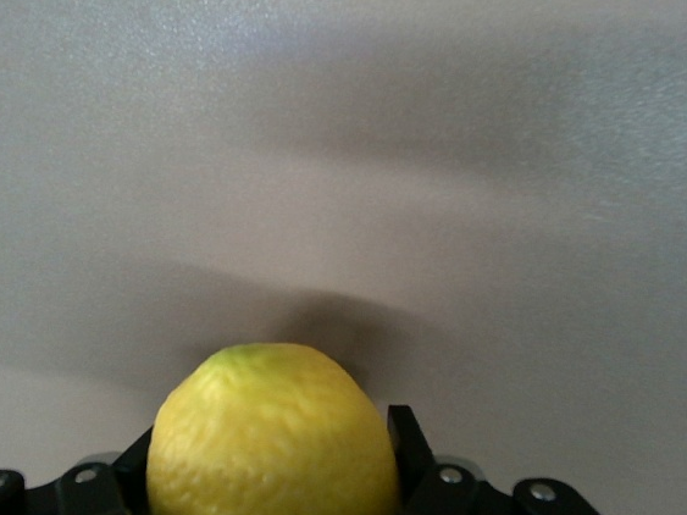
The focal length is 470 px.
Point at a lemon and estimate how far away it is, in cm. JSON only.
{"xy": [272, 453], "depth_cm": 10.0}
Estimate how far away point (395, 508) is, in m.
0.112
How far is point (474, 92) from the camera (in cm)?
12.8
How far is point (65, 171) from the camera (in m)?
0.146
